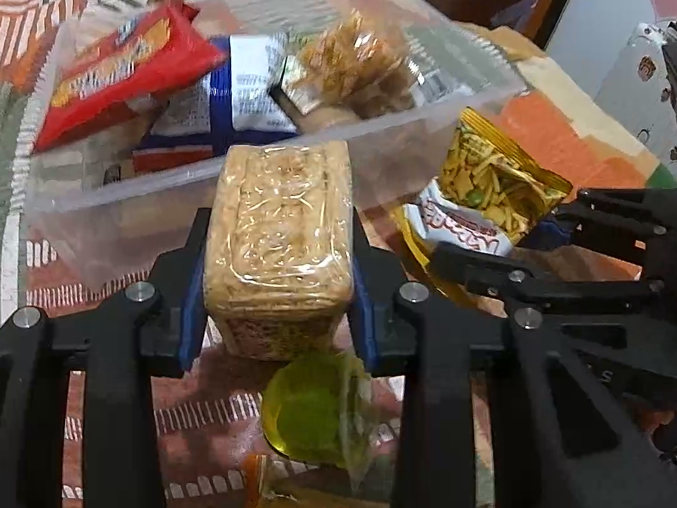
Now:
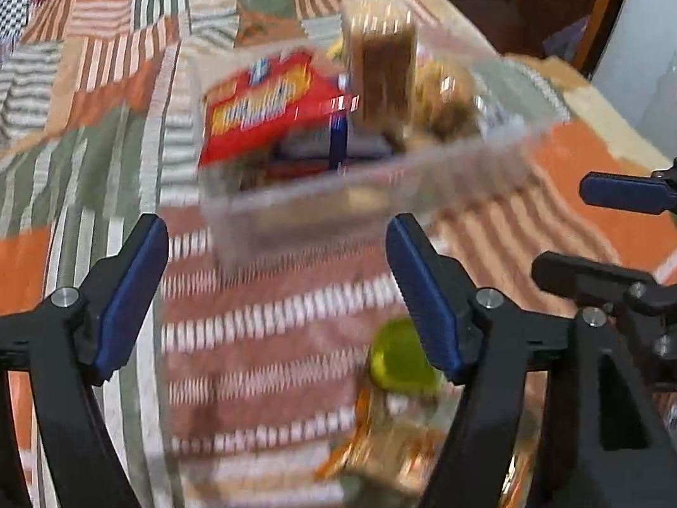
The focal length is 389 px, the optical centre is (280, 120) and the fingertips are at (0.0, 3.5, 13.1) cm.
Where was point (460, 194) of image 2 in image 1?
[389, 185]
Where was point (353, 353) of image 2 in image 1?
[243, 399]
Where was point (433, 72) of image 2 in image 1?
[347, 25]
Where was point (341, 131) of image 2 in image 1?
[224, 106]
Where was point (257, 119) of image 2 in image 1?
[101, 85]
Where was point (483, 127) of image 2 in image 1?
[418, 100]
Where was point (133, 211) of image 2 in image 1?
[3, 207]
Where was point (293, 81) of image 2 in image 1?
[151, 38]
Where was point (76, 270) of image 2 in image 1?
out of view
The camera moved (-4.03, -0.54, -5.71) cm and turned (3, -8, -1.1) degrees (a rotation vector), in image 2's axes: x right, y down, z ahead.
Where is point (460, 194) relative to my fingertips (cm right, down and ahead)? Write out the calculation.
Same point in image 1: (389, 185)
Lens distortion: too large to triangulate
Estimated depth ≈ 24.9 cm
Right of the camera ≈ 12.6 cm
Down from the camera ≈ 5.2 cm
From the fingertips = (right, down, depth) - fingertips = (12.6, 5.2, 24.9) - (0.0, 3.5, 13.1) = (12.6, 1.7, 11.8) cm
Is that point where the fingertips would close? no
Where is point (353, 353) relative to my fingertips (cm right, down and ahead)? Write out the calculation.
Same point in image 1: (243, 399)
Lens distortion: too large to triangulate
Estimated depth ≈ 18.7 cm
Right of the camera ≈ 4.1 cm
Down from the camera ≈ 13.1 cm
From the fingertips = (right, down, depth) - fingertips = (4.1, 13.1, 18.7) - (0.0, 3.5, 13.1) = (4.1, 9.6, 5.6) cm
Is that point where the fingertips would close? no
